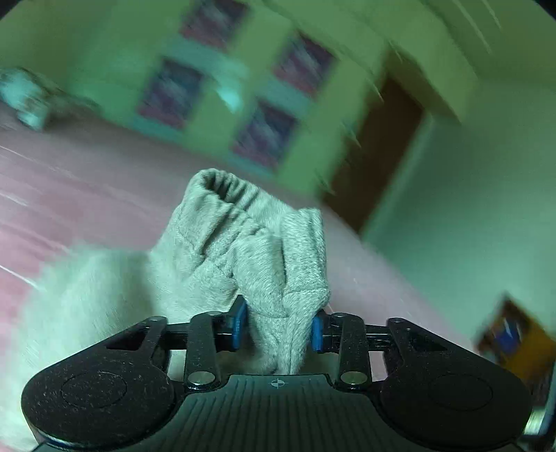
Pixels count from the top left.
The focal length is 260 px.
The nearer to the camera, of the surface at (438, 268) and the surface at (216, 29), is the surface at (216, 29).
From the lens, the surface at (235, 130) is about 1.7m away.
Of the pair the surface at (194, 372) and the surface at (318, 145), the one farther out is the surface at (318, 145).
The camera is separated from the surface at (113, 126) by 0.9m.
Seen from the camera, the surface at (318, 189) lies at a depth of 2.6m.
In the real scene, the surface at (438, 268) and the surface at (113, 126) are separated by 2.7m, point to point.
